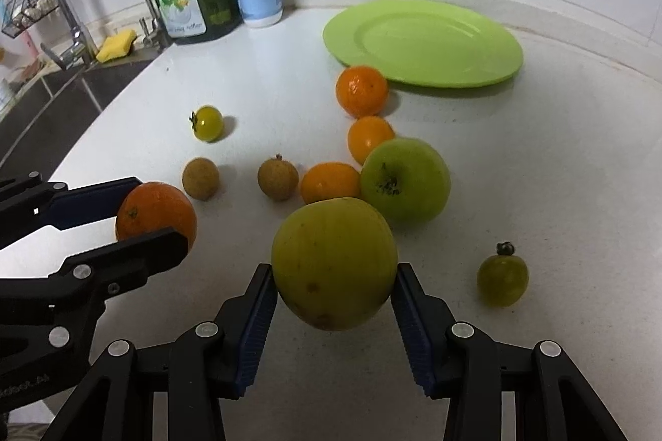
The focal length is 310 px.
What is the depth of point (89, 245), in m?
0.192
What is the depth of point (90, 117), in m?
0.556
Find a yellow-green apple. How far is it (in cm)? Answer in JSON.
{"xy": [334, 263], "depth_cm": 8.7}
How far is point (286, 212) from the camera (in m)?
0.197
